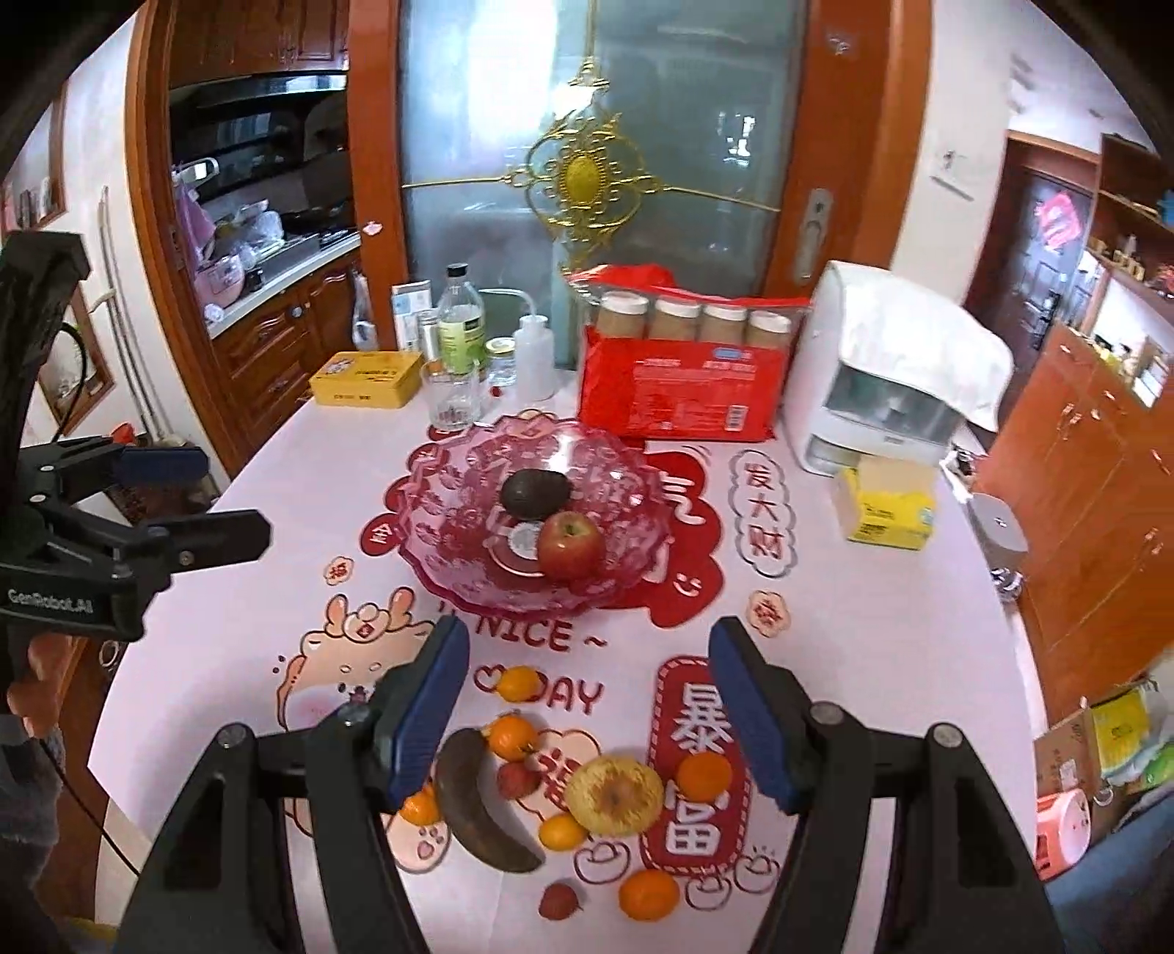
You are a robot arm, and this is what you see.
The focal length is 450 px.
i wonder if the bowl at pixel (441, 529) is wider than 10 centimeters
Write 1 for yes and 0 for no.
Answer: 1
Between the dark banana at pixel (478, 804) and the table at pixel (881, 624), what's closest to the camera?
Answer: dark banana
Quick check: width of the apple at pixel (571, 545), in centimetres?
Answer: 6.4
